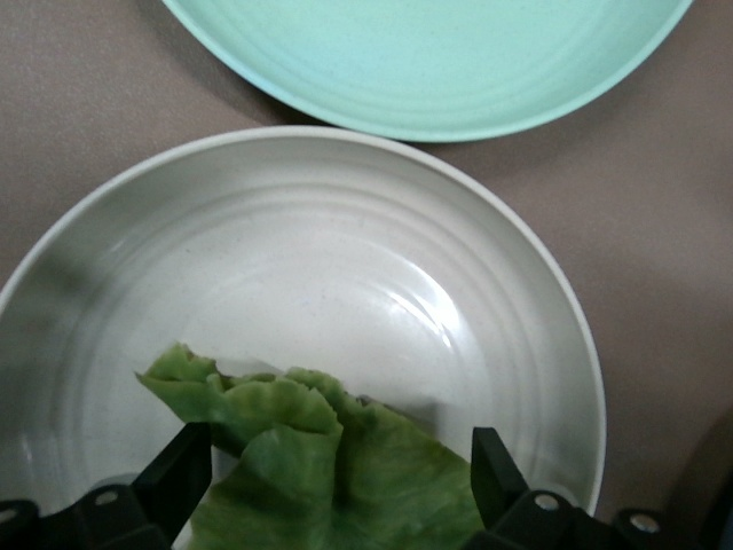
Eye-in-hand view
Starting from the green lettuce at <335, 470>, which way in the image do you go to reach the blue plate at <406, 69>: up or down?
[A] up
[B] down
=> [A] up
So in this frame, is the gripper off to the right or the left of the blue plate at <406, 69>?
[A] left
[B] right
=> [A] left
